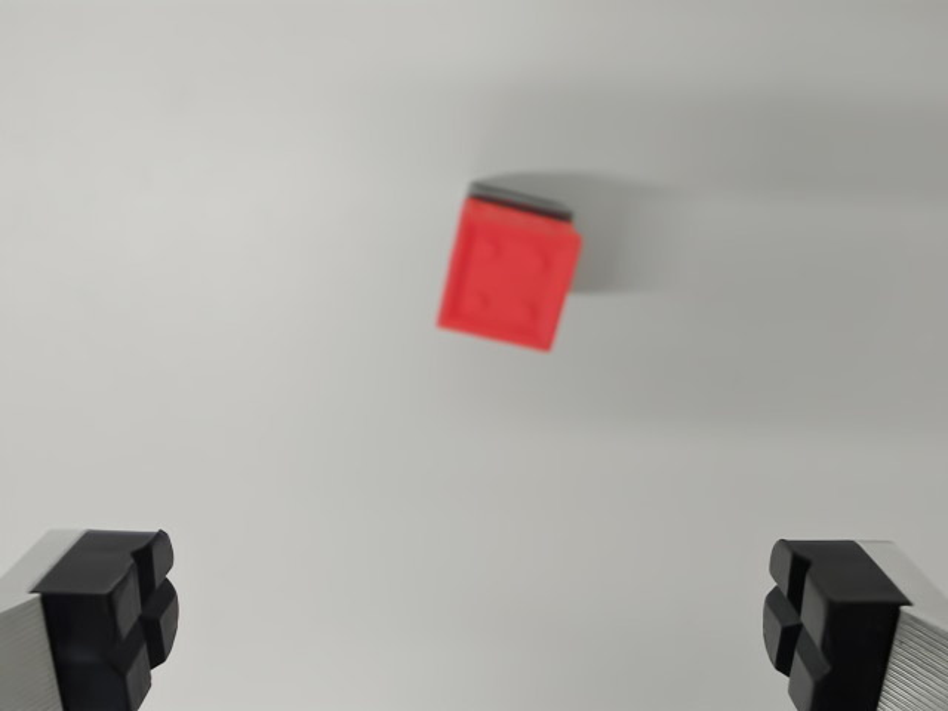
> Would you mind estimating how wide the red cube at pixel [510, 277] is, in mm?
About 55 mm, judging by the image.
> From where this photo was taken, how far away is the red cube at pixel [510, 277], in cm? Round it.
Around 33 cm.
